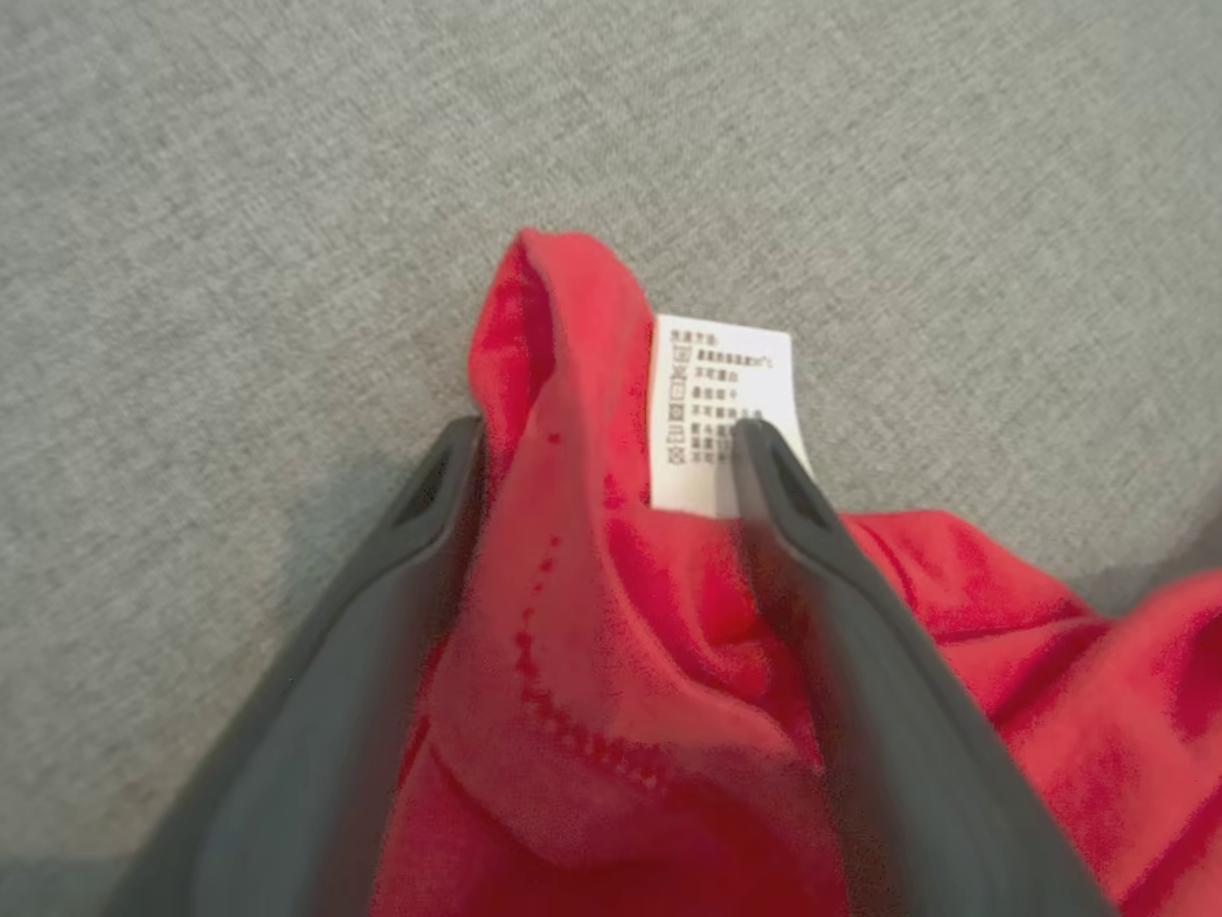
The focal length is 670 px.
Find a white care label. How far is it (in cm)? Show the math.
Location: (723, 385)
Edges: (728, 325), (728, 516)
Span in pixels = 516 - 325 = 191 px
Real span: about 3.1 cm
Distance = focal length * real span / span in pixels = 670 * 3.1 / 191 = 10.9 cm
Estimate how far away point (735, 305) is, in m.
0.114
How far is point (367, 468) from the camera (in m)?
0.095
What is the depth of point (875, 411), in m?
0.116
